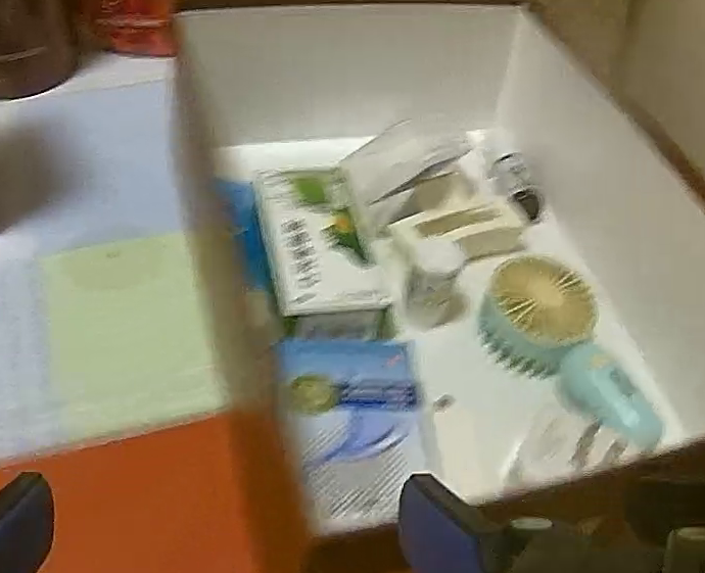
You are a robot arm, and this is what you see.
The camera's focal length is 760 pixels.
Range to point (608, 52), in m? 0.853
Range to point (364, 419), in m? 0.325
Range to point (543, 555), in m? 0.093
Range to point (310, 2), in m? 0.449
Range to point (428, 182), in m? 0.446
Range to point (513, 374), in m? 0.407
